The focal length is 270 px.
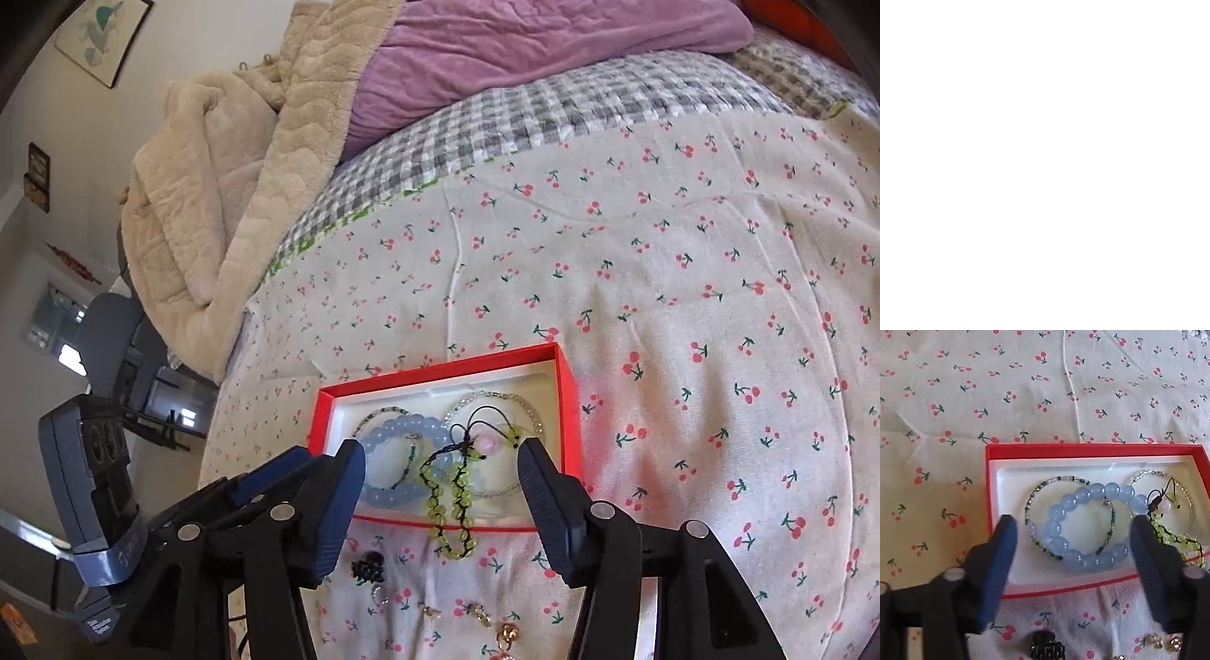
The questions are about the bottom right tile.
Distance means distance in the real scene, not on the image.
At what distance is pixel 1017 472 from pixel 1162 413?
0.187 meters

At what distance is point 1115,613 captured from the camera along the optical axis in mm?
185

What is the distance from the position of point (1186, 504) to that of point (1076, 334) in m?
0.229

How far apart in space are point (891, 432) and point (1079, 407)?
0.176 meters

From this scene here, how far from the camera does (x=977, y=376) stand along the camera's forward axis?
233mm

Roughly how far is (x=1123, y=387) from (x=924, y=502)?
0.744ft

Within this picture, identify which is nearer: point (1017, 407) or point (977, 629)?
point (977, 629)

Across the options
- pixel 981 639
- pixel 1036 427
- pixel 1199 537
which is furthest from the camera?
pixel 1036 427

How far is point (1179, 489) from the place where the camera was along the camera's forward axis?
20.3 centimetres

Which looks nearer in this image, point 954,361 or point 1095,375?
point 954,361

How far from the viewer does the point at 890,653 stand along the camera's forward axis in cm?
5.6

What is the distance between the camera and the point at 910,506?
7.16 inches

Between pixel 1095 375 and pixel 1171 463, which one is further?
pixel 1095 375

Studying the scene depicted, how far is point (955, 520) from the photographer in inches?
7.45

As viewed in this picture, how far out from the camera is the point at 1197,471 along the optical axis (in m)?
0.207

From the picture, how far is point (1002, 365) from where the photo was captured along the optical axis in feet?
0.835

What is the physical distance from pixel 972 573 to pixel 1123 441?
0.677 feet

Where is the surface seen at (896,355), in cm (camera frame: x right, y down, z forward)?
(-16.7, -14.2, 23.3)

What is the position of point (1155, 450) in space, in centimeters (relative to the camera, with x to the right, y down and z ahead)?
(8.5, -3.3, 19.5)

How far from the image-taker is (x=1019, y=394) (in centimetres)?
23.8

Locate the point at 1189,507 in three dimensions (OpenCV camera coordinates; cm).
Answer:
(11.7, 1.3, 20.0)

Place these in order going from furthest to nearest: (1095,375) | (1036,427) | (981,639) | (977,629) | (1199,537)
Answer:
(1095,375)
(1036,427)
(1199,537)
(981,639)
(977,629)

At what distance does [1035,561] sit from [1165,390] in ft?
0.800
